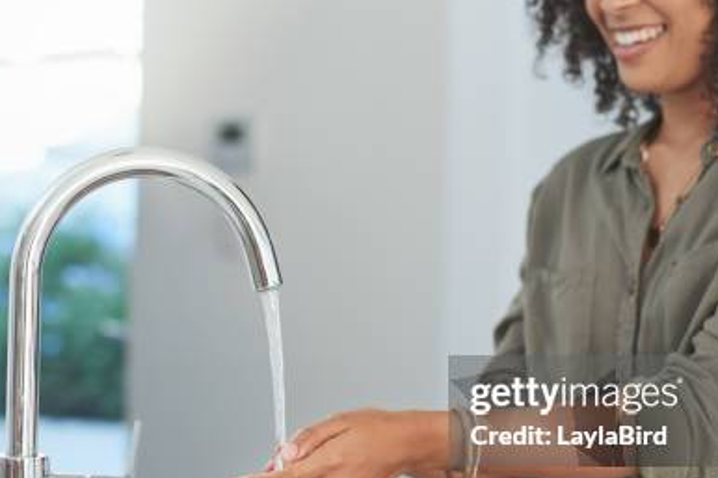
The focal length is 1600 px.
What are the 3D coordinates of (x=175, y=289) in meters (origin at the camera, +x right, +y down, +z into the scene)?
(-0.42, 0.12, 3.67)

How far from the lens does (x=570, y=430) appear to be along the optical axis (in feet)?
4.83

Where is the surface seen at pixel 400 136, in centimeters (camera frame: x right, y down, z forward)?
(8, -20, 319)

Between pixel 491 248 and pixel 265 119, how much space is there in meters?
0.67

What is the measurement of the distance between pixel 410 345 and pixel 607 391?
160 centimetres

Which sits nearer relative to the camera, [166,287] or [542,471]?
[542,471]

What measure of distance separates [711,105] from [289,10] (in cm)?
181

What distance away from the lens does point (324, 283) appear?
3.31m

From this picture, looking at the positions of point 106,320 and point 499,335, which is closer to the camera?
point 499,335

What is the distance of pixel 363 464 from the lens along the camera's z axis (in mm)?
1288

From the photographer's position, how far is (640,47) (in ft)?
5.61

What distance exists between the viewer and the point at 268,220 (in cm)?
346

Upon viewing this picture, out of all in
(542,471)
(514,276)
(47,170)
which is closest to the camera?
(542,471)

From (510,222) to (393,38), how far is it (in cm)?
45

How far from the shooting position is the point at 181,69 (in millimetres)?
3673

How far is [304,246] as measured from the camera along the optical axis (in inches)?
132

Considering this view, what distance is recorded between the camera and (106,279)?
457 cm

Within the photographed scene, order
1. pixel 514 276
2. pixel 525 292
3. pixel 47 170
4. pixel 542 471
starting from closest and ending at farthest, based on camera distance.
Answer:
pixel 542 471 → pixel 525 292 → pixel 514 276 → pixel 47 170

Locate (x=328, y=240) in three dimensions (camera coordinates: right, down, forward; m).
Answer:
(-0.06, 0.00, 3.32)

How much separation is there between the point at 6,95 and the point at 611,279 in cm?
295

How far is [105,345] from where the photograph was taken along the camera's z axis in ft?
14.9

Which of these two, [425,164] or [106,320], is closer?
[425,164]

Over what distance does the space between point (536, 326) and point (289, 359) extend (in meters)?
1.64
